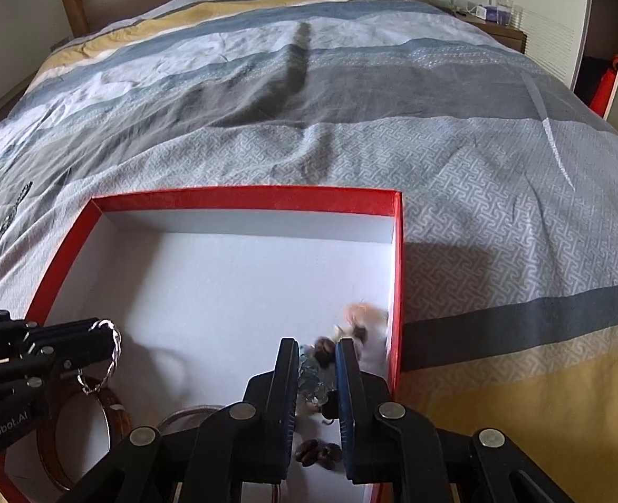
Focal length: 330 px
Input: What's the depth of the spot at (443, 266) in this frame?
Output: 0.157 meters from the camera.
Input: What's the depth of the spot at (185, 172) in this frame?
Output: 0.240 meters from the camera.
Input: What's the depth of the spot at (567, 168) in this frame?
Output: 0.192 meters from the camera.
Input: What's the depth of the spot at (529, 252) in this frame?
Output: 0.149 meters from the camera.
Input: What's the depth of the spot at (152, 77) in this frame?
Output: 0.480 meters from the camera.
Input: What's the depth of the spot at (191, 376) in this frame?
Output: 0.144 meters from the camera.
